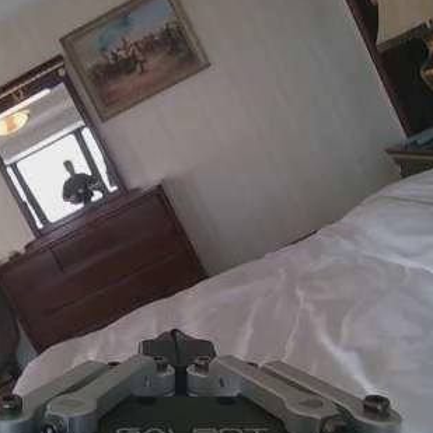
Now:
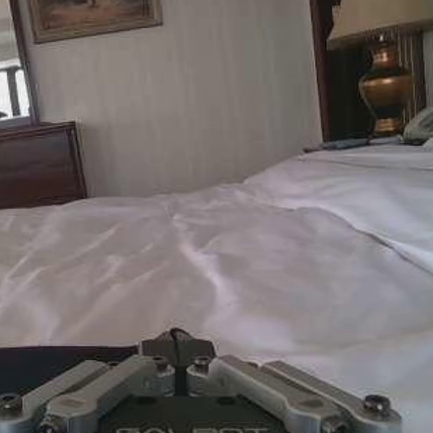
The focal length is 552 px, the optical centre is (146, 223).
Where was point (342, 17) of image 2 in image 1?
[385, 22]
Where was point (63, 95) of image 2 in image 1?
[141, 160]
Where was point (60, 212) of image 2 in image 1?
[192, 302]
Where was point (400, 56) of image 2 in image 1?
out of view
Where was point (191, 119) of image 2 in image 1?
[264, 142]
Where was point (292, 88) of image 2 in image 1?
[352, 81]
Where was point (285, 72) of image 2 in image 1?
[340, 68]
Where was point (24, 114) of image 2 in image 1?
[112, 187]
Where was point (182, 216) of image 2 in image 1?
[304, 290]
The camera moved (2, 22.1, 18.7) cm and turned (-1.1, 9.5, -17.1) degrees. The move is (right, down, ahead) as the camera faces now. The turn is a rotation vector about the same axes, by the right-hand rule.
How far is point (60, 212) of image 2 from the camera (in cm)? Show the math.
Same point in image 1: (192, 302)
Lens distortion: small
Corrected for the turn = (192, 302) rotated by (1.1, -9.5, 17.1) degrees = (78, 288)
Shift in y = 288 - 212 = 76 px
Pixels from centre = 288 - 223 = 65 px
Depth = (focal length · move down - pixels from centre · move ahead) / shift = (552 · 22.1 - 65 · 18.7) / 76 = (12199.2 - 1215.5) / 76 = 10983.7 / 76 = 144.5 cm
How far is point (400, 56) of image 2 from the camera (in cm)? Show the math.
Same point in image 1: out of view, so can't triangulate
Depth by eye ≈ 230.7 cm
